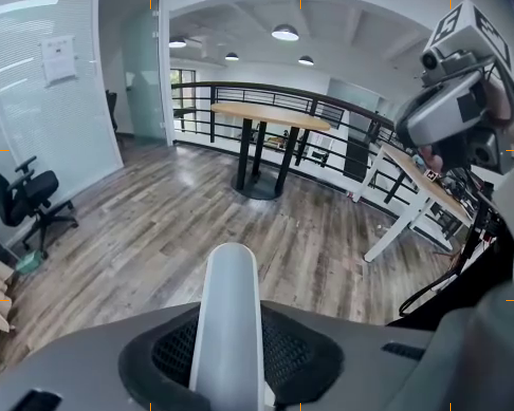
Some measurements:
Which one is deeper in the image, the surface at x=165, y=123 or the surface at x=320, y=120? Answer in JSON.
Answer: {"estimate": "surface at x=165, y=123"}
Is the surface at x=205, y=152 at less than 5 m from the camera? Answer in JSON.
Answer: {"estimate": true}
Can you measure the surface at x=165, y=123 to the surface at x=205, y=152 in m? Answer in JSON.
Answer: {"estimate_m": 0.82}
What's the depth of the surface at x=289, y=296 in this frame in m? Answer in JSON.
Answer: {"estimate_m": 0.85}
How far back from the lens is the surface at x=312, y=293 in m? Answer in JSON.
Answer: {"estimate_m": 0.89}
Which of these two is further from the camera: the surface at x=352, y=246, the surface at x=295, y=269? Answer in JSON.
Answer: {"estimate": "surface at x=352, y=246"}
